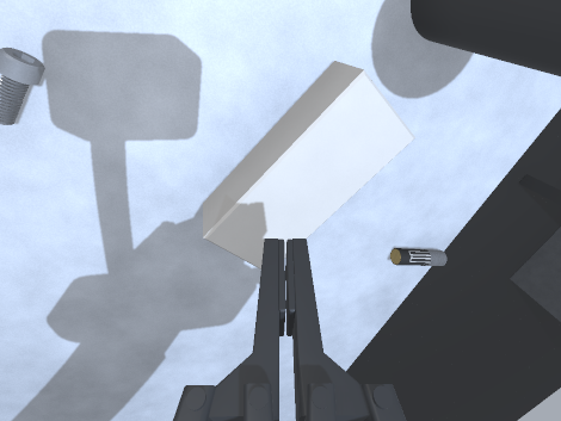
What is the lateral distance, with direction, from the gripper tips to the battery? Roughly is fine.
Answer: Right 12 centimeters.
Should you shift left or right to be lined up with the bolt?
Answer: Left.
Sideways, where's the point at (24, 304) compared to the fingertips? Roughly is fine.
Answer: Left 18 centimeters.
fingertips to the block at (306, 165), forward component along the approach axis only? Roughly is fine.
Answer: 5 centimeters.
Which side of the fingers is the point at (436, 175) on, and how far over? Roughly is fine.
Answer: Right 12 centimeters.
